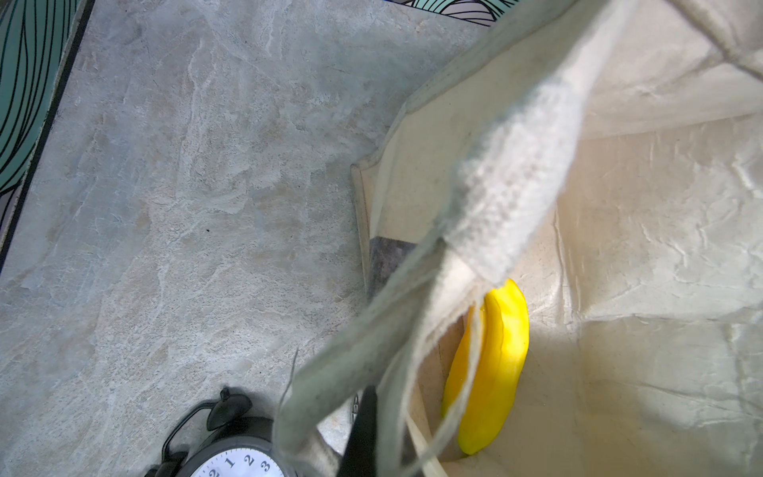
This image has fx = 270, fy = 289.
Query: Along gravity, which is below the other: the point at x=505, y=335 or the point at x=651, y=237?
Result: The point at x=505, y=335 is lower.
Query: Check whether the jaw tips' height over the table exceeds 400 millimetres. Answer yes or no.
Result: No.
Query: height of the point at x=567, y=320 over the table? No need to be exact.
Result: It's 36 millimetres up.
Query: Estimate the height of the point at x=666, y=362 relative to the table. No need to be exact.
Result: Its height is 110 millimetres.
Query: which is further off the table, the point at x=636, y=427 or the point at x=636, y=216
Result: The point at x=636, y=216 is higher.
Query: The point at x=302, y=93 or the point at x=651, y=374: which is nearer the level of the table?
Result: The point at x=302, y=93 is lower.
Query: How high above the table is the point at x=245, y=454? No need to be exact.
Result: It's 33 millimetres up.
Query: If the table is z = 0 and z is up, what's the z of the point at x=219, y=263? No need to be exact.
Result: Its height is 0 millimetres.
